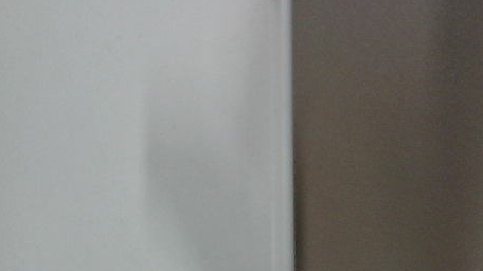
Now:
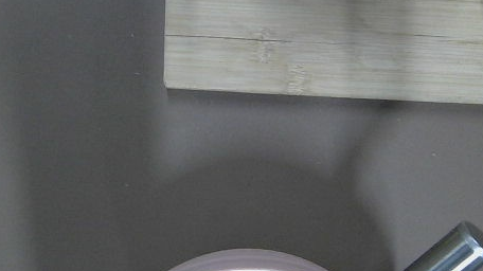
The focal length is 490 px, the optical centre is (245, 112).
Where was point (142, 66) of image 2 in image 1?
out of view
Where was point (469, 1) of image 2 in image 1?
out of view
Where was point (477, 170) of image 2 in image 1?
out of view
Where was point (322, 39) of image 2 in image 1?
out of view
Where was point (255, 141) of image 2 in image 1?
out of view
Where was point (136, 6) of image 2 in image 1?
out of view
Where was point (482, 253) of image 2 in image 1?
out of view
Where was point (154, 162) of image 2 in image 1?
out of view
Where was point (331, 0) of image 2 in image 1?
out of view
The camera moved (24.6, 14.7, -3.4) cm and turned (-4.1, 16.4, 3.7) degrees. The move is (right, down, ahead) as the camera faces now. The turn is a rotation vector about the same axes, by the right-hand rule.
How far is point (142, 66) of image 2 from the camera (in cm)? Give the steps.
Match in image 1: out of view, so can't triangulate
Estimated depth ≈ 32.7 cm
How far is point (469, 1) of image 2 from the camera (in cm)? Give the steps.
Match in image 1: out of view, so can't triangulate
Estimated depth ≈ 30.8 cm
